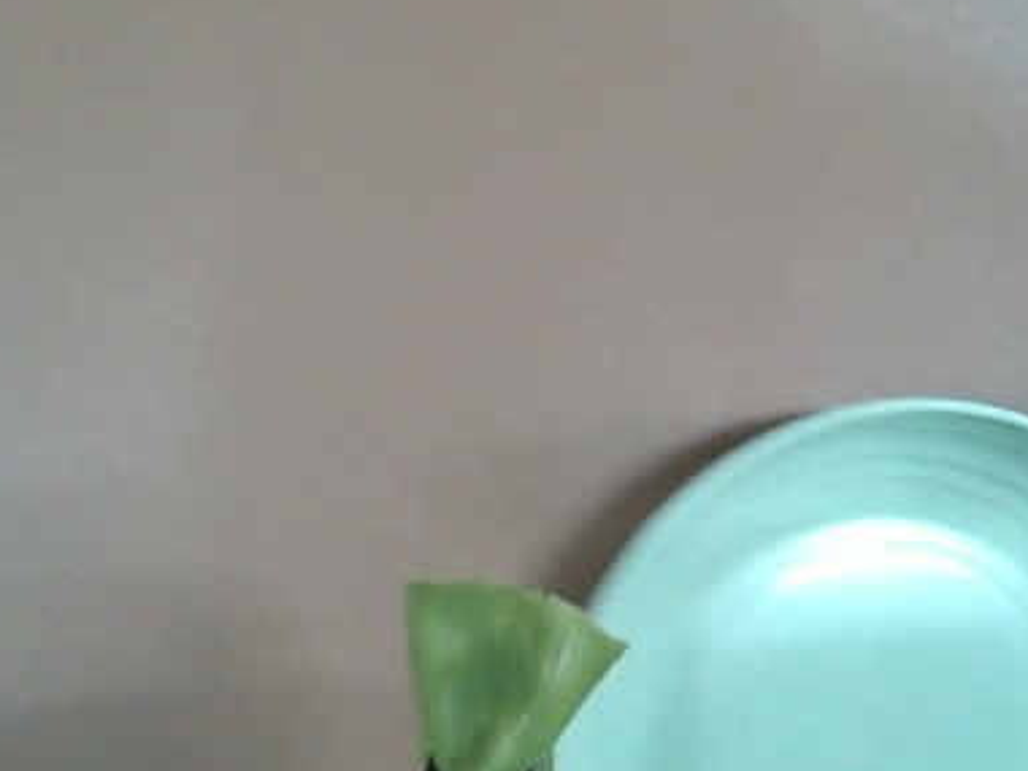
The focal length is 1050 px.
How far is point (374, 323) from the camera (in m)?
0.274
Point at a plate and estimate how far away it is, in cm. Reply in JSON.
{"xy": [937, 704], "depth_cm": 28.6}
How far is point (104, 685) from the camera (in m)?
0.262
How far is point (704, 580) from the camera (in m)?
0.270
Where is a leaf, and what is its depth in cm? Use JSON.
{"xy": [512, 661], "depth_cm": 14.8}
